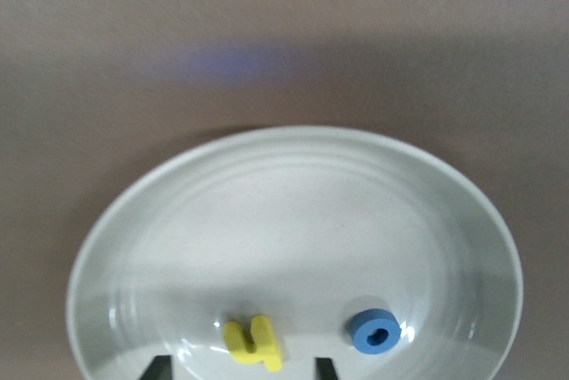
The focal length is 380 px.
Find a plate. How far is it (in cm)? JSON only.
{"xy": [309, 226], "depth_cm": 16.6}
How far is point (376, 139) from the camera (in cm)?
12.8
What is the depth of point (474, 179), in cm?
16.2
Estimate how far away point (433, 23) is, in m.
0.133
